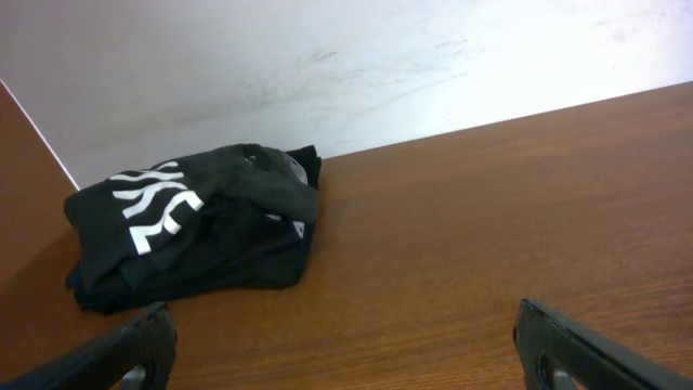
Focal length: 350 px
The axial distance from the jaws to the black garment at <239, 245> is nine inches.
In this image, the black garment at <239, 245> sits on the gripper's left.
